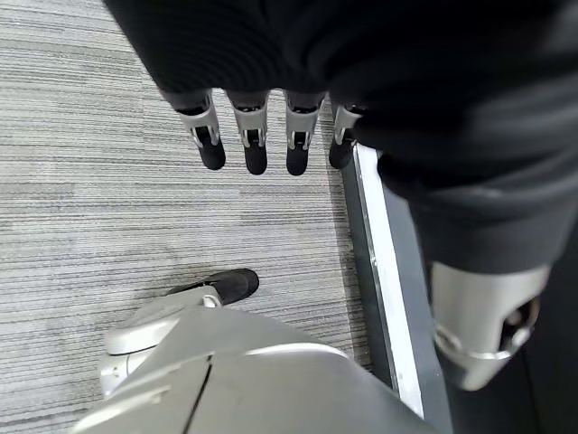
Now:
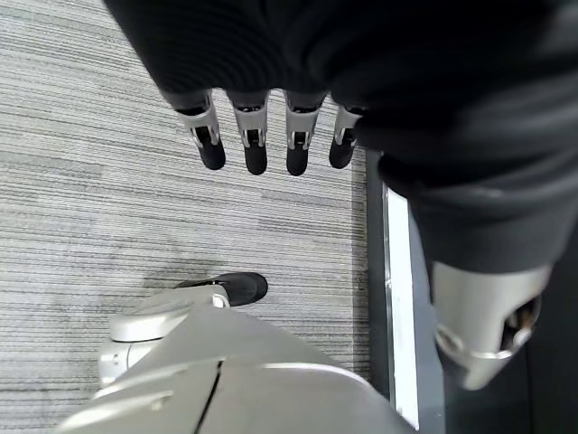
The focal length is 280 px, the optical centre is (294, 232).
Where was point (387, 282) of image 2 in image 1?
[372, 260]
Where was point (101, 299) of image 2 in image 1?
[93, 317]
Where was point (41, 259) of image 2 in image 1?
[26, 287]
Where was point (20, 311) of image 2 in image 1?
[13, 341]
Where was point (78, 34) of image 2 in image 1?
[28, 54]
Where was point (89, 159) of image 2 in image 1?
[59, 179]
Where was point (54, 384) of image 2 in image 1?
[60, 408]
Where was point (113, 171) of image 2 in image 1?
[85, 188]
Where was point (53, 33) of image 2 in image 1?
[3, 57]
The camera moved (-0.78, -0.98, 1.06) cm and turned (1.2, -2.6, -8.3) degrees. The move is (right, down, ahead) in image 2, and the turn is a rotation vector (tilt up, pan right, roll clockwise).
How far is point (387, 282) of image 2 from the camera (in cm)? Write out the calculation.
In image 1: (372, 260)
Lens distortion: small
Without the rotation = (372, 260) rotated by (-1.2, 2.6, 8.3) degrees = (381, 278)
Parallax in x = 381 - 387 = -6 px, too small to triangulate
Depth ≈ 53.7 cm
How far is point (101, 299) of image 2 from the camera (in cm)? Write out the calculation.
In image 1: (93, 317)
Lens distortion: small
Without the rotation = (93, 317) rotated by (-1.2, 2.6, 8.3) degrees = (100, 292)
Parallax in y = 292 - 299 = -7 px, too small to triangulate
Depth ≈ 51.2 cm
